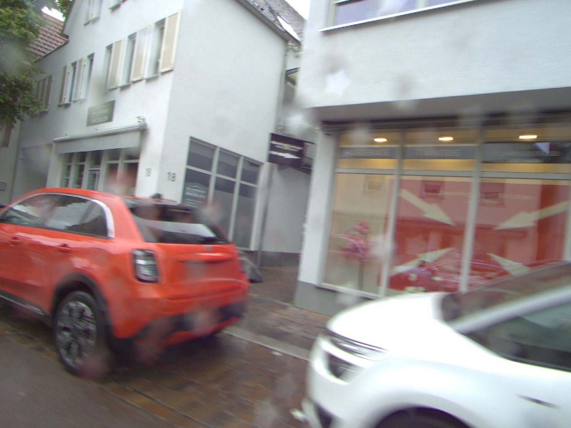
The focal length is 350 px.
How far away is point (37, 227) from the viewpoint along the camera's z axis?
3.60 meters

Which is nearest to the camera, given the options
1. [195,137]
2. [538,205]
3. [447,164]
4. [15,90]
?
[538,205]

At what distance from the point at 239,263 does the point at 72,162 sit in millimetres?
10411

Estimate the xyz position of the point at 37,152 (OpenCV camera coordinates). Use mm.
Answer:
(-11086, -2647, 15847)

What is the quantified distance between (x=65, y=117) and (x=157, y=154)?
651 cm

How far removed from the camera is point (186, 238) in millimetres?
3821

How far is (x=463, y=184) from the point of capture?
613 cm

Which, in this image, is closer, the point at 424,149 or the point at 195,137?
the point at 424,149

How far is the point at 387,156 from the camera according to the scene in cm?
595

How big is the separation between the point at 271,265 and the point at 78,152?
689cm

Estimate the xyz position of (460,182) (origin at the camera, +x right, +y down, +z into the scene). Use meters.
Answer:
(3.04, -0.52, 6.11)

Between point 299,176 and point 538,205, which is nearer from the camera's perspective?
point 538,205

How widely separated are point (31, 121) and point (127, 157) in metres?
8.78

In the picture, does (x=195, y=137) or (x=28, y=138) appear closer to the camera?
(x=195, y=137)

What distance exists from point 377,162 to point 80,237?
5.27m

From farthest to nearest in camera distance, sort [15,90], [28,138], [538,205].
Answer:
[28,138], [15,90], [538,205]

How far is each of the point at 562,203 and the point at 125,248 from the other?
6.10 m

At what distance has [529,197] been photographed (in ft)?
18.4

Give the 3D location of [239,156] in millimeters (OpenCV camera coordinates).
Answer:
(-1326, -1597, 10306)

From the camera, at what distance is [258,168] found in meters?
11.3

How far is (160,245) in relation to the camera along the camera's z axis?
3.01 meters

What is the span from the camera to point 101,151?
995 centimetres

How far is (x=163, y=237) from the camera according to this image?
11.2ft
